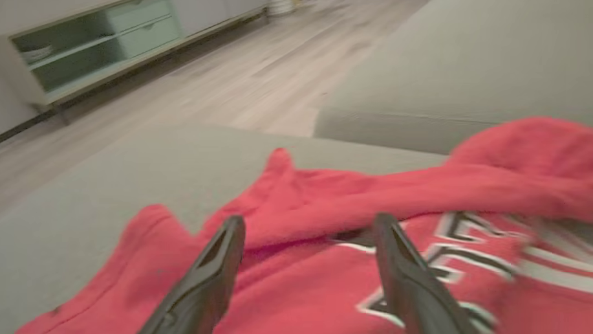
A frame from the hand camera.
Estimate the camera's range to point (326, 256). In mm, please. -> 159
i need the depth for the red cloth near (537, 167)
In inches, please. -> 7.8
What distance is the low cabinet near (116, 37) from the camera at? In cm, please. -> 199.1
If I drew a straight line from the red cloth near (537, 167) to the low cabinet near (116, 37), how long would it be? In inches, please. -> 90.8
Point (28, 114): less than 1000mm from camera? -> no
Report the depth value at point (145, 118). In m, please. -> 1.654
